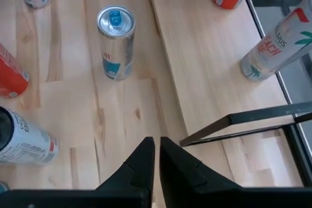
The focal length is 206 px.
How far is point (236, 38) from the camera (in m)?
0.393
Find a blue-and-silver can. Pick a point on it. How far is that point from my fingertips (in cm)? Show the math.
Where the fingertips would meet: pixel (160, 146), depth ≈ 10.9 cm
Blue-and-silver can: pixel (115, 41), depth ≈ 27.8 cm
Forward = object depth - fingertip depth = 27.8 - 10.9 = 16.9 cm
Right of the fingertips ≈ -4.4 cm
Down from the fingertips ≈ -11.4 cm
Total distance = √(forward² + right² + down²) = √(16.9² + (-4.4)² + (-11.4)²) = 20.9 cm
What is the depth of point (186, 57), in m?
0.371
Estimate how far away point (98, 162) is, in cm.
34.8
